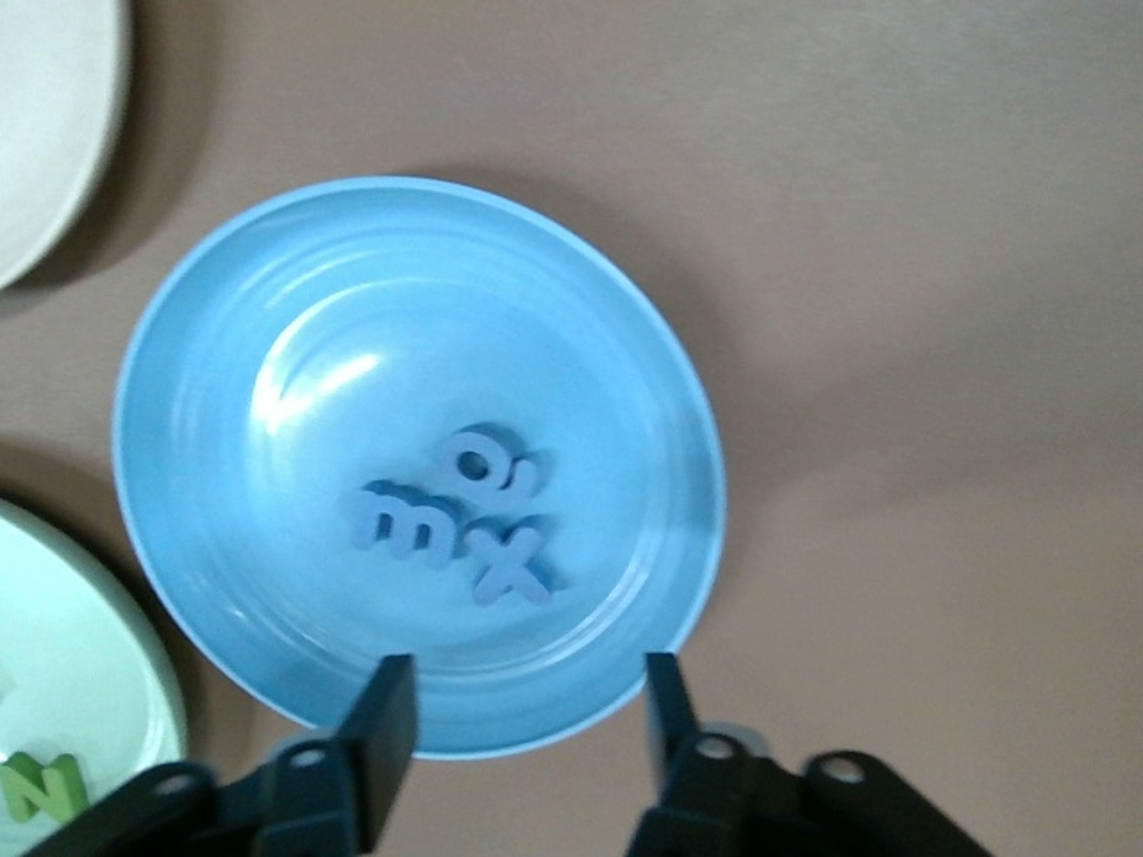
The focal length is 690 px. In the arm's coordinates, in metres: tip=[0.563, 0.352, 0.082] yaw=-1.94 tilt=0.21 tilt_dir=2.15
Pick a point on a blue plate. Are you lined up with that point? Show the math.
Blue plate: at (415, 429)
Going straight down, the gripper lands at: (568, 547)
Gap right in the image ≈ -0.050 m
Gap up in the image ≈ 0.041 m
Image right, in the arm's axes = (cos(yaw), sin(yaw)) = (cos(-1.94), sin(-1.94)) = (-0.361, -0.933)
Image up, in the arm's axes = (-sin(yaw), cos(yaw)) = (0.933, -0.361)
Move = gap right × image right + gap up × image up = -0.050 × (-0.361, -0.933) + 0.041 × (0.933, -0.361) = (0.056, 0.032) m
Goal = tip + move = (0.563, 0.352) + (0.056, 0.032) = (0.619, 0.384) m
Length of the move = √(0.056² + 0.032²) = 0.064 m
Lined up (within 0.02 m)? 0.064 ≥ 0.02, so no
